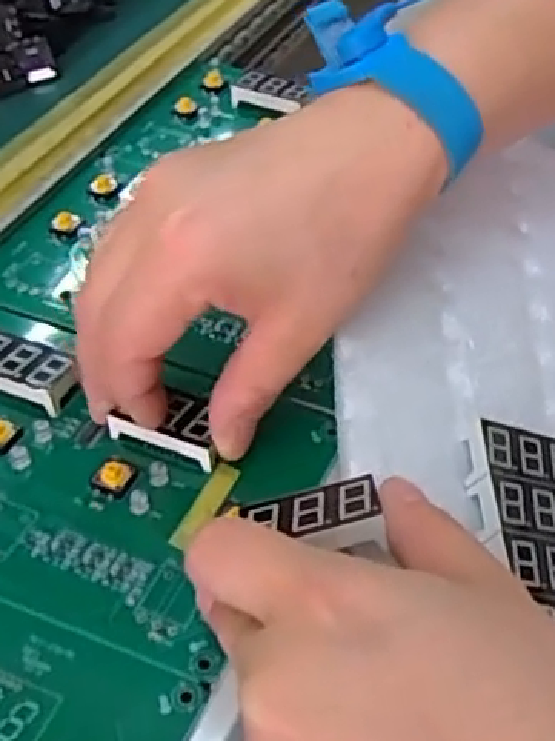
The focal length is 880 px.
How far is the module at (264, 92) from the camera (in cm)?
44.3
